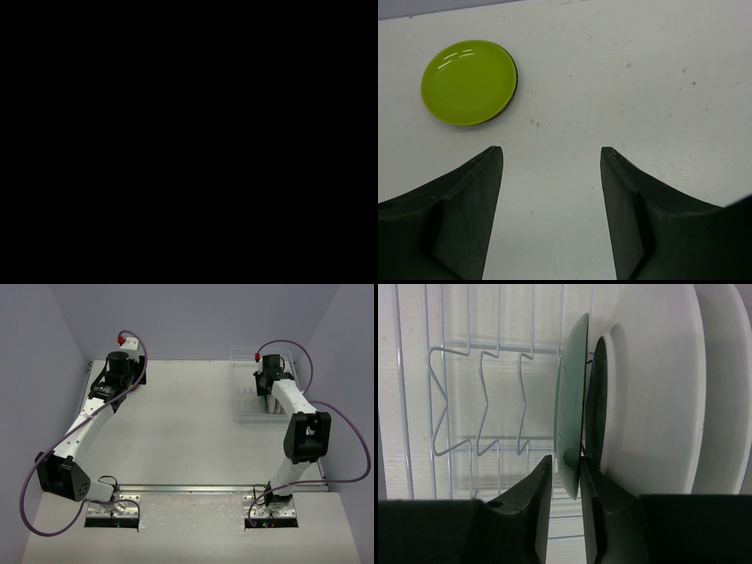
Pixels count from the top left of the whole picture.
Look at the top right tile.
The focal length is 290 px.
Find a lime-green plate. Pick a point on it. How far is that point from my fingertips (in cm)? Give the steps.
Where the fingertips would meet: pixel (550, 152), depth ≈ 14.9 cm
Lime-green plate: pixel (469, 82), depth ≈ 46.6 cm
Ahead = object depth - fingertip depth = 46.6 - 14.9 = 31.7 cm
Right of the fingertips ≈ -14.4 cm
Down from the fingertips ≈ -7.8 cm
Straight-line distance = √(ahead² + right² + down²) = √(31.7² + (-14.4)² + (-7.8)²) = 35.7 cm
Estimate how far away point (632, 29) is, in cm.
49.6
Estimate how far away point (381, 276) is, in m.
0.06
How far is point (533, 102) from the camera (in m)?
0.46
